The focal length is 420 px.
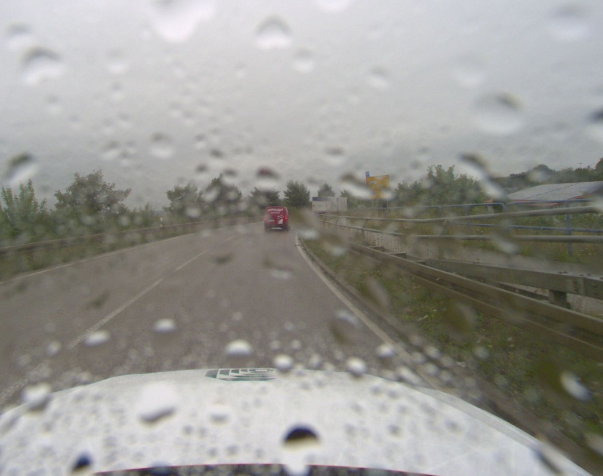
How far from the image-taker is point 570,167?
74.4m

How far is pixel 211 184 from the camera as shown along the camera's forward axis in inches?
2245

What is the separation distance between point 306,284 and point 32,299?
5.33 m

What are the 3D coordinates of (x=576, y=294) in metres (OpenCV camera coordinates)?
(2.22, 0.44, 3.92)

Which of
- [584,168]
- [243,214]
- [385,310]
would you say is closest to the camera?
[385,310]

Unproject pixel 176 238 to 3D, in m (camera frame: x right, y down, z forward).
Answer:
(-7.45, 0.05, 23.82)

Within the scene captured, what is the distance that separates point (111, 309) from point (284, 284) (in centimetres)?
373

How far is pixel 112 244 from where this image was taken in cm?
1736

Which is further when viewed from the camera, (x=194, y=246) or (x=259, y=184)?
(x=259, y=184)

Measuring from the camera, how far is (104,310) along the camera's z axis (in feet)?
20.5

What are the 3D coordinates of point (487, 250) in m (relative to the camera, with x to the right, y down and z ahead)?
(4.68, 0.29, 11.82)

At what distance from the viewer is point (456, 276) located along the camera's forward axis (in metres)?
5.21

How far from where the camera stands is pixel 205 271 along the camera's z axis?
10542 mm

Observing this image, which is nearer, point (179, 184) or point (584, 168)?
point (179, 184)

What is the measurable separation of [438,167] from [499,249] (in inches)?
1071

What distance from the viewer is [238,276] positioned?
32.5 feet

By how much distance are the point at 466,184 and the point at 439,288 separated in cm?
3270

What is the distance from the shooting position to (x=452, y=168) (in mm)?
36048

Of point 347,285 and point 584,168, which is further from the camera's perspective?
point 584,168

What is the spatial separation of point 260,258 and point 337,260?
388 centimetres

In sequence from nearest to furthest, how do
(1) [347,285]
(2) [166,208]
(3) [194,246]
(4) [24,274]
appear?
(1) [347,285] < (4) [24,274] < (3) [194,246] < (2) [166,208]

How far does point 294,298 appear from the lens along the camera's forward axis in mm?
7470

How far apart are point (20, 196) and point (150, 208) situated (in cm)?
2033
